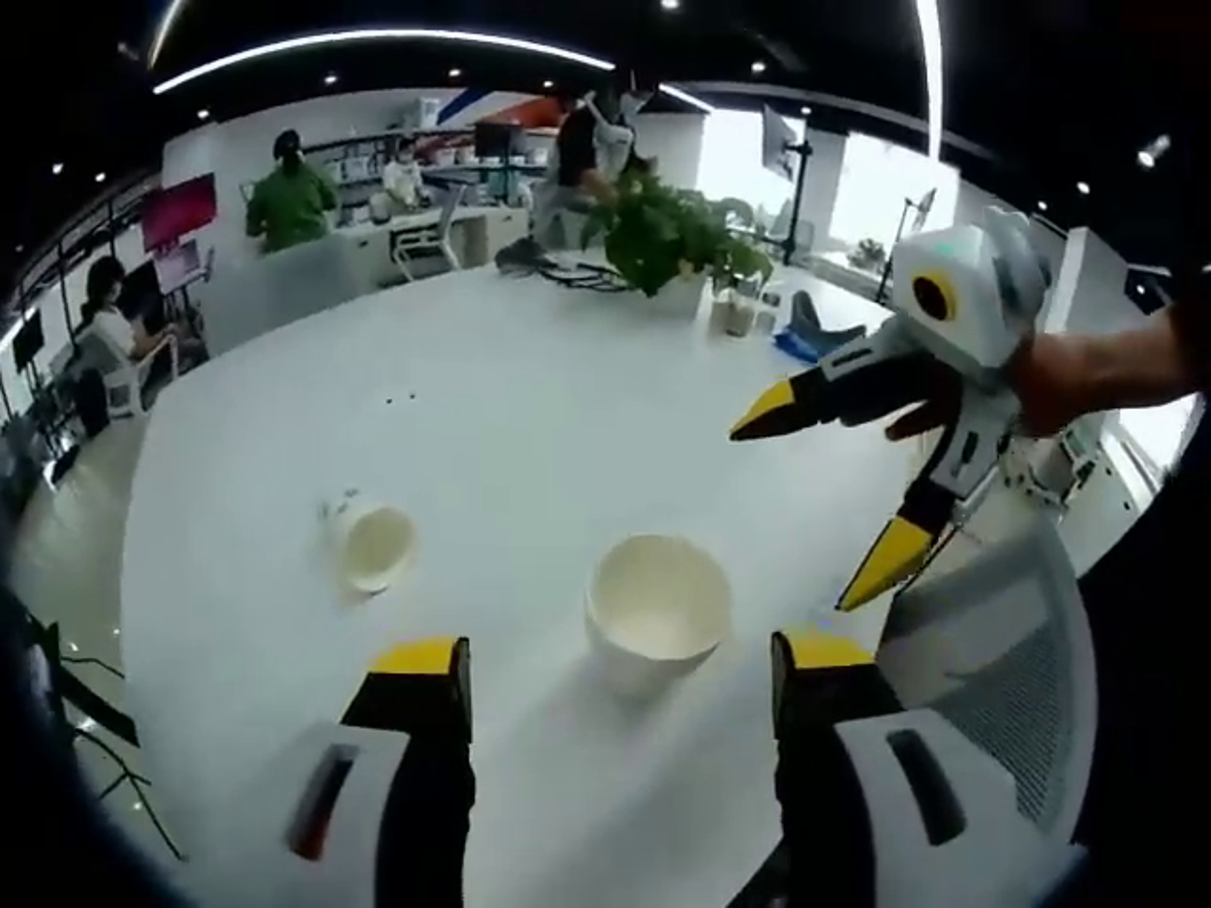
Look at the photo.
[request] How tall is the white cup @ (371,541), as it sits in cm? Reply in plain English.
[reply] It stands 7.0 centimetres high.
